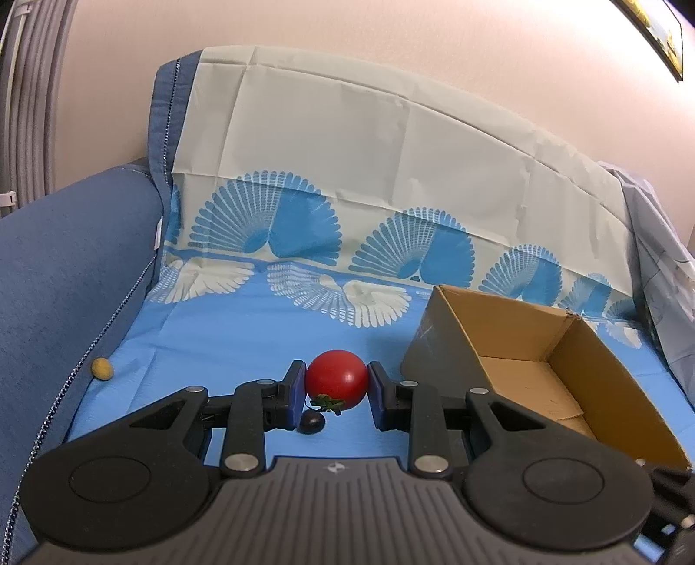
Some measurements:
Report the depth value at the open cardboard box at (521, 348). (Unit: inches) Number only.
18.0
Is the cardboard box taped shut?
No, it's open.
Estimate depth: the blue patterned cloth at (243, 335). (Unit: inches) Number only.
16.7
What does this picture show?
A black gripper holds a red tomato above a sofa covered with a blue and cream shell-patterned cloth, with a cardboard box and a couple of small round items on it.
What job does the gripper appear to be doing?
It seems to be picking up a tomato, perhaps to put it in the box.
